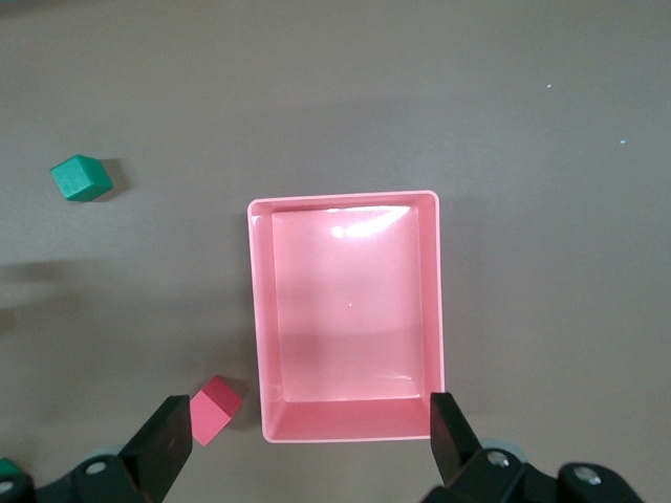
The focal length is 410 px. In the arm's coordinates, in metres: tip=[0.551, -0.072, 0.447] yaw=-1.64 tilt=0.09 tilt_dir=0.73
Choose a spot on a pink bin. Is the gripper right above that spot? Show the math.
Pink bin: at (346, 266)
Going straight down, the gripper lands at: (347, 276)
Offset right in the image ≈ -0.001 m
Offset up in the image ≈ 0.015 m
Image right, in the arm's axes = (cos(yaw), sin(yaw)) = (cos(-1.64), sin(-1.64)) = (-0.069, -0.998)
Image up, in the arm's axes = (-sin(yaw), cos(yaw)) = (0.998, -0.069)
Move = offset right × image right + offset up × image up = -0.001 × (-0.069, -0.998) + 0.015 × (0.998, -0.069) = (0.015, 0.000) m
Target = tip + move = (0.551, -0.072) + (0.015, 0.000) = (0.566, -0.072) m
Distance to move = √(0.015² + 0.000²) = 0.015 m
Lined up (within 0.02 m)? 0.015 < 0.02, so yes
